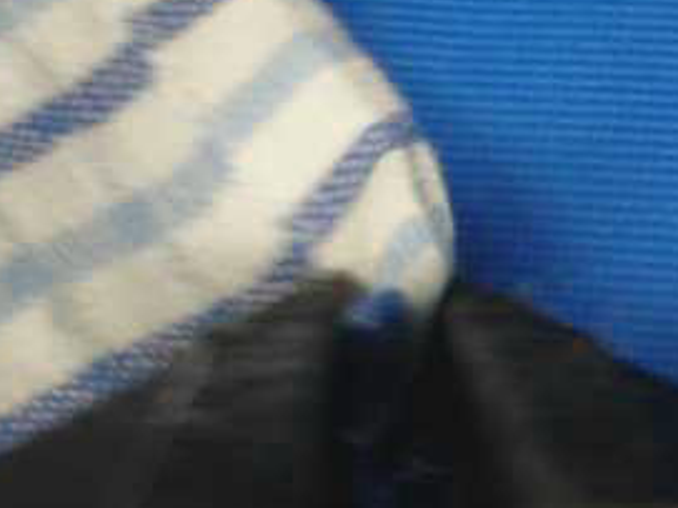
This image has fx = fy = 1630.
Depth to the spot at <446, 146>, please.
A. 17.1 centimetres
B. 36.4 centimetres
A.
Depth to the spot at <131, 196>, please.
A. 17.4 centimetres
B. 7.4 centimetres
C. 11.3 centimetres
A.
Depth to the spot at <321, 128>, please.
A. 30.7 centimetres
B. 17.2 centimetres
B.
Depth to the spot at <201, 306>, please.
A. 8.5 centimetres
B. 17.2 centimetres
B.
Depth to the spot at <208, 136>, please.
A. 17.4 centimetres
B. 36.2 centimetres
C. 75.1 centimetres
A.
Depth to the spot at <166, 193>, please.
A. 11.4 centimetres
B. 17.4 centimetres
B.
